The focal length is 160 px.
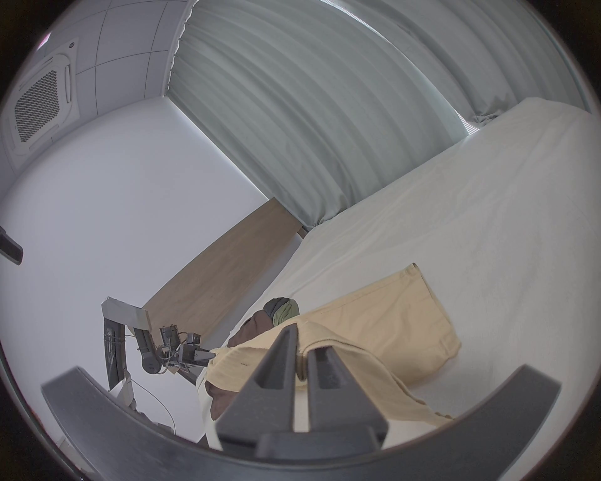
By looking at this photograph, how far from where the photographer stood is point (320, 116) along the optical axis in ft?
2.926

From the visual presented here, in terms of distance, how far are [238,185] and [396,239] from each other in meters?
1.388

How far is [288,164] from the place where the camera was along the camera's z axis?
1.233 metres

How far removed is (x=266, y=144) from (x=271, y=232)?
0.732 metres

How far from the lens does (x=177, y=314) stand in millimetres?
765

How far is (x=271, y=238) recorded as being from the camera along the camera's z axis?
4.334 ft

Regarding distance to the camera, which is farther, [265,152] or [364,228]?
[265,152]

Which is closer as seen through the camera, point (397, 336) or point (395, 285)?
point (397, 336)

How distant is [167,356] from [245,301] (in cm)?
67.5

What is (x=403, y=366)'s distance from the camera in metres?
0.170

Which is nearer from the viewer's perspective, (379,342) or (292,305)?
(379,342)

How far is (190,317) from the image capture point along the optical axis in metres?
0.798

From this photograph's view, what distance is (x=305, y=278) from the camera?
2.456 feet

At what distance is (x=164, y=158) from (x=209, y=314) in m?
1.369

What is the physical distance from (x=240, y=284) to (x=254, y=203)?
2.473 ft

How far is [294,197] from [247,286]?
0.841m

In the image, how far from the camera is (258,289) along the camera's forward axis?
1099 millimetres

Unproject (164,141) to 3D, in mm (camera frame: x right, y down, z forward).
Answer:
(-1302, -956, 1119)

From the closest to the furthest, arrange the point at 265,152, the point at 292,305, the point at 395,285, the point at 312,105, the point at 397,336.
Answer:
the point at 397,336, the point at 395,285, the point at 292,305, the point at 312,105, the point at 265,152

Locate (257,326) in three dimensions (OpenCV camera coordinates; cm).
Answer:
(-16.7, 33.4, 58.4)

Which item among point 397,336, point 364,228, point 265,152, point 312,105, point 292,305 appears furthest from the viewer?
point 265,152

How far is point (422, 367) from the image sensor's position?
153 millimetres

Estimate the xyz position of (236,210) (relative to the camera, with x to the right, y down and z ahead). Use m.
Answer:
(-0.535, -0.257, 1.313)
